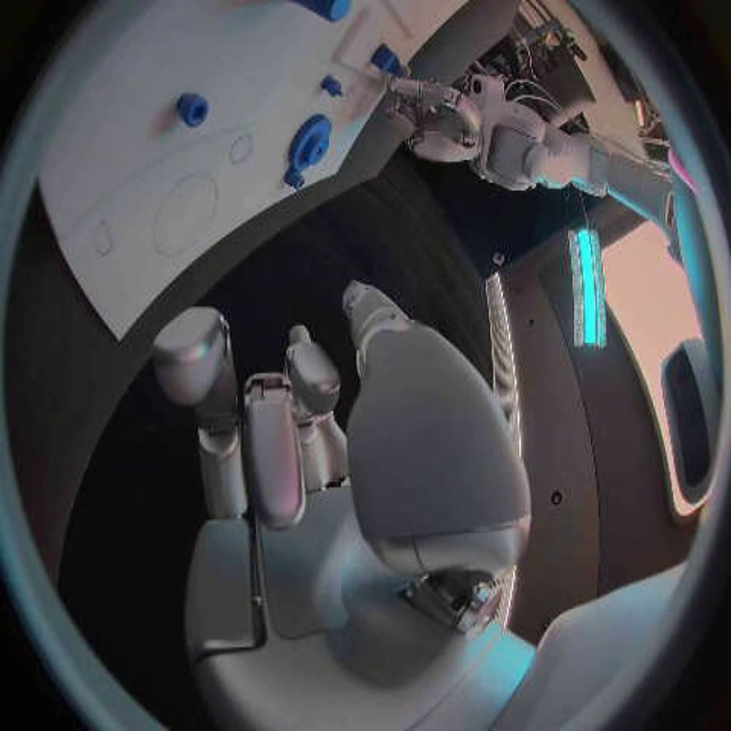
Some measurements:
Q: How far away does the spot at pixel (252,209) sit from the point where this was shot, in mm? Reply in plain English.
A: The camera is separated from the spot at pixel (252,209) by 197 mm.
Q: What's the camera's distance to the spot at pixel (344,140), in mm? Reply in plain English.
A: Along the camera's viewing axis, the spot at pixel (344,140) is 251 mm out.
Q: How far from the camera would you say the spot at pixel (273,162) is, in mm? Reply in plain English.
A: The spot at pixel (273,162) appears at a camera distance of 165 mm.
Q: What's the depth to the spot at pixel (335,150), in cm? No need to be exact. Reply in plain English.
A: From where the picture was taken, the spot at pixel (335,150) is about 25 cm away.
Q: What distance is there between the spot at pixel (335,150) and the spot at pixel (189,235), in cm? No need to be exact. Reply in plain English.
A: The estimated distance from the spot at pixel (189,235) to the spot at pixel (335,150) is 24 cm.
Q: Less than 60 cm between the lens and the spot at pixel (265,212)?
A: Yes.
